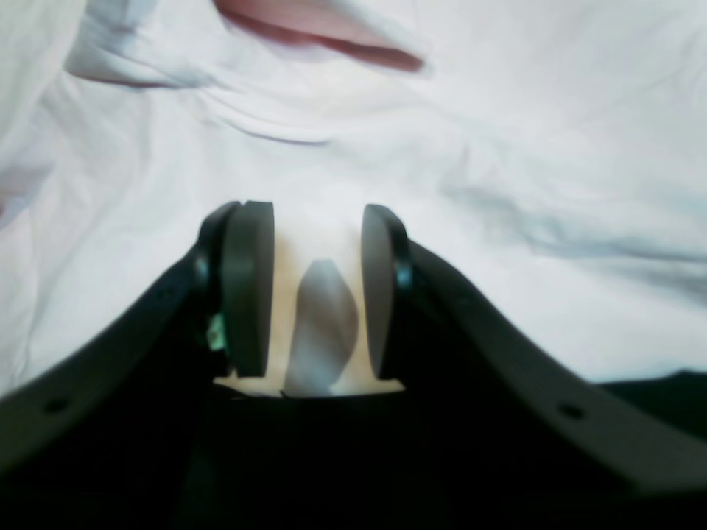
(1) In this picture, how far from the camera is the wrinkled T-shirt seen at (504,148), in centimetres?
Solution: 15.4 centimetres.
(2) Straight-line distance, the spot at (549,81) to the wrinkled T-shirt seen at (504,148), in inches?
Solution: 1.2 inches.
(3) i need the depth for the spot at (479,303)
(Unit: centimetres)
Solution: 8.1 centimetres.
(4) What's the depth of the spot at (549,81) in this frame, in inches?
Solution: 6.1 inches.
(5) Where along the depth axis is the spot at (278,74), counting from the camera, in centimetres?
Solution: 17.1 centimetres.
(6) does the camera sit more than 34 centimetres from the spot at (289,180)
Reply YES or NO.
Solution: NO.
